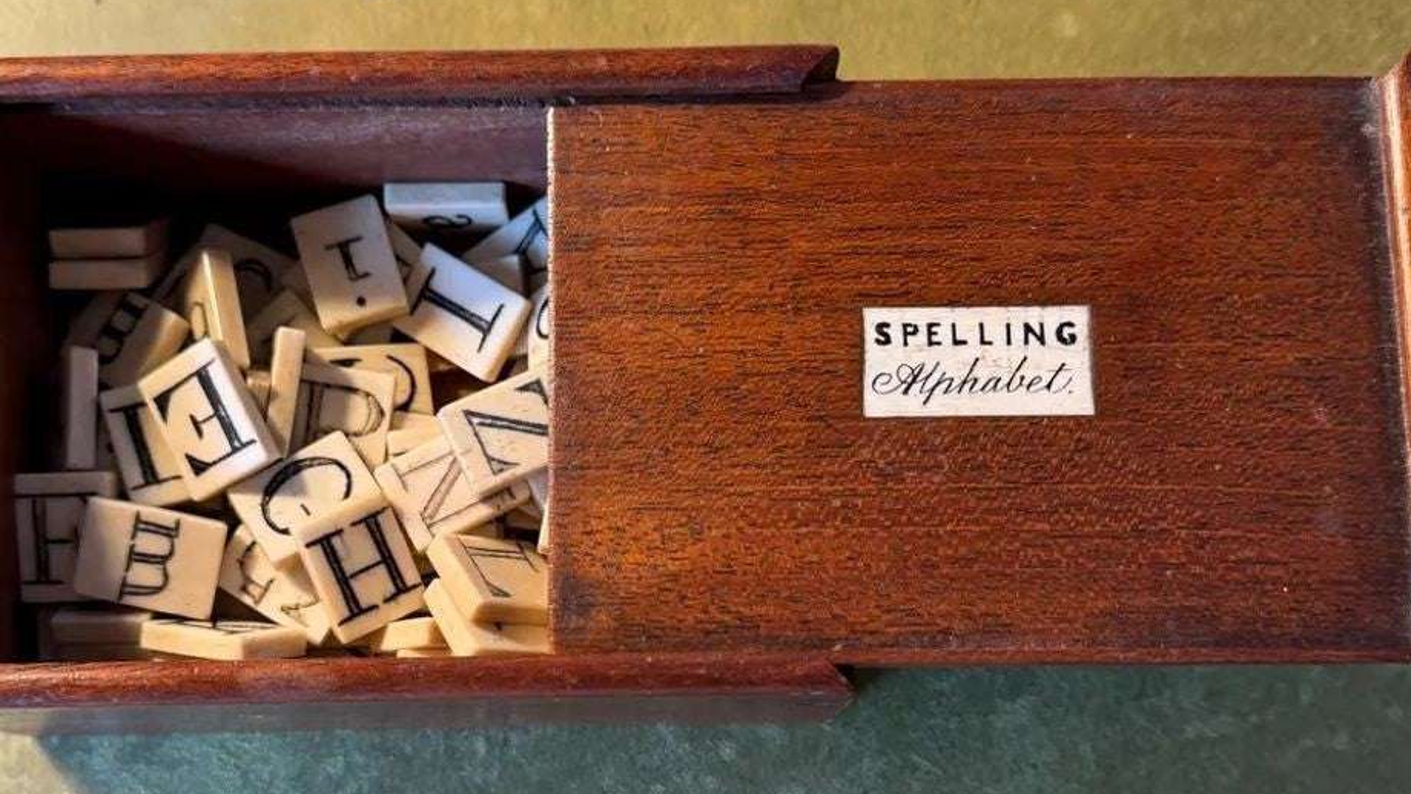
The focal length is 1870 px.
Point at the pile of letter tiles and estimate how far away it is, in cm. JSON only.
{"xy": [298, 436], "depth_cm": 28.2}
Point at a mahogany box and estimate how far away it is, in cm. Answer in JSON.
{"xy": [776, 372], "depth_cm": 24.5}
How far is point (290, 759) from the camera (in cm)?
29.6
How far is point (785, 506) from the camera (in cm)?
24.2
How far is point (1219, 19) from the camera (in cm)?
31.7
